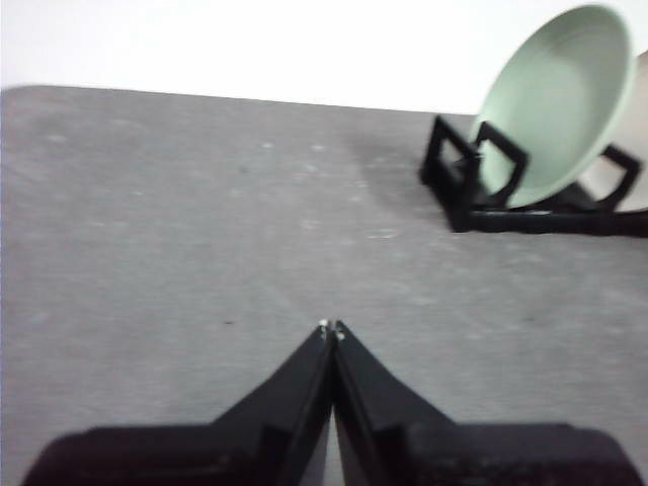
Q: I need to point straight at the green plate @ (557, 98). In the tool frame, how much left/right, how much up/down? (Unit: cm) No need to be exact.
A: Shift 22 centimeters right and 5 centimeters up.
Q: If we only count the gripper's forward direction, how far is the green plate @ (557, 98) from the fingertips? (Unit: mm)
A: Around 366 millimeters to go.
